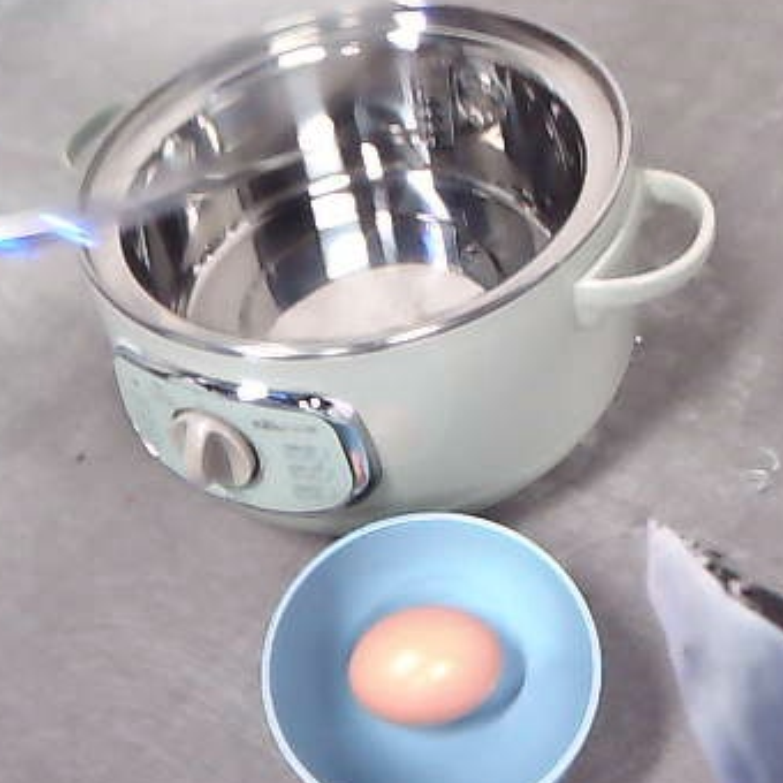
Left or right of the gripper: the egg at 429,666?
Right
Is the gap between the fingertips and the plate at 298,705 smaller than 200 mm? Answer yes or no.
No
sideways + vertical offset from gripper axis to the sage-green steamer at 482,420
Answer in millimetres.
Right 65 mm / down 89 mm
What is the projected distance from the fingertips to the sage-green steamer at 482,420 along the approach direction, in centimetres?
Approximately 24.8 cm
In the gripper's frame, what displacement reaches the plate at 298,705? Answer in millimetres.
Left 6 mm / down 184 mm / forward 200 mm
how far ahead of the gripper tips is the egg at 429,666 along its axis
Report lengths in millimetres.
Approximately 202 mm
